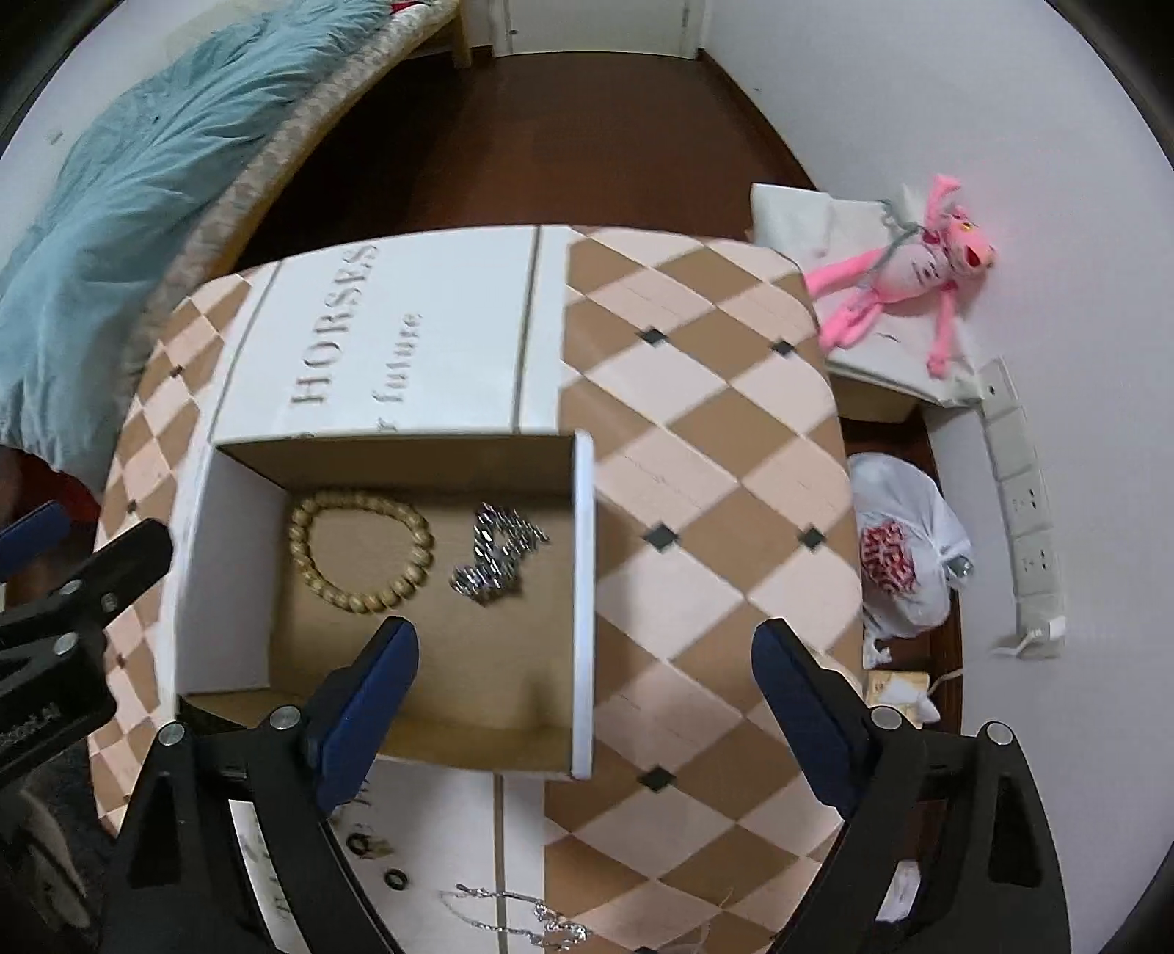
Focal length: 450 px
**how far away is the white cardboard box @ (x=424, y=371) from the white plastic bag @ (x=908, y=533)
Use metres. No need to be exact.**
0.60

